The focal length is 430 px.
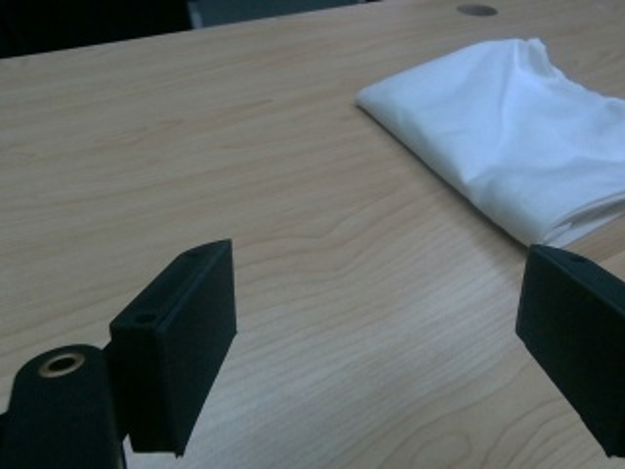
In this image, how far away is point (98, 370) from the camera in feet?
0.21

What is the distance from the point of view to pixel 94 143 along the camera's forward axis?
0.31 m

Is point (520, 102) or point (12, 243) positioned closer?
point (12, 243)

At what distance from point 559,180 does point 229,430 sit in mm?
196

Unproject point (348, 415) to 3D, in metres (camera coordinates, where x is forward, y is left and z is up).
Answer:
(0.160, -0.014, -0.068)

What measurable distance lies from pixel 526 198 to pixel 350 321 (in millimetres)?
108

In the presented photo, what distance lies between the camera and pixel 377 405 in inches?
6.37

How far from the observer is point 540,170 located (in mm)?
230

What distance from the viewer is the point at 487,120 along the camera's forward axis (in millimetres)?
269

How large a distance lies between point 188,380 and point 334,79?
34.2cm

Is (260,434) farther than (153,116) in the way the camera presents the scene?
No

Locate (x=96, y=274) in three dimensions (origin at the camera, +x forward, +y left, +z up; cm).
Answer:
(21.6, 10.7, -2.0)

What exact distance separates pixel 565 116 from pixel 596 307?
257 mm

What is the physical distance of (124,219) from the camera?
24.5 centimetres

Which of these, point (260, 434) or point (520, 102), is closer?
point (260, 434)

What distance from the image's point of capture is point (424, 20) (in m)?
0.48

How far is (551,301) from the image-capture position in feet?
0.28
